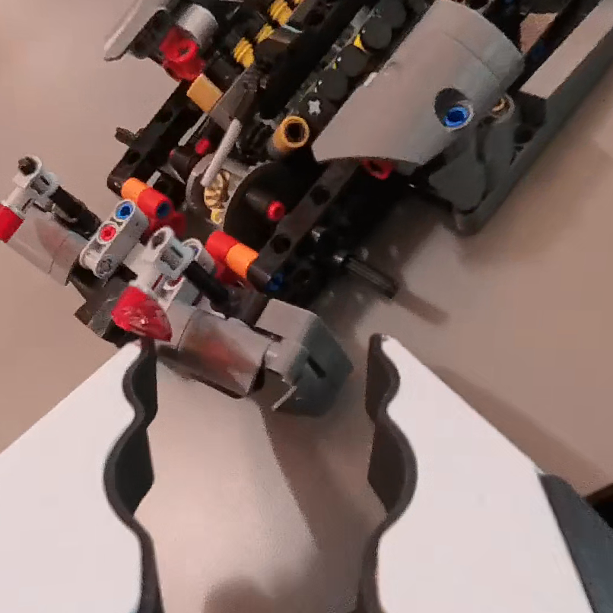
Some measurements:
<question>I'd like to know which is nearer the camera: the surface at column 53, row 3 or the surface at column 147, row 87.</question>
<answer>the surface at column 147, row 87</answer>
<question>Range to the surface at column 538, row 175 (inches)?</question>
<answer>7.2 in</answer>
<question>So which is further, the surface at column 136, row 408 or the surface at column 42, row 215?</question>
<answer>the surface at column 42, row 215</answer>
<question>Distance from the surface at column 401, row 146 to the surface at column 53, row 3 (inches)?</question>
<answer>8.5 in</answer>
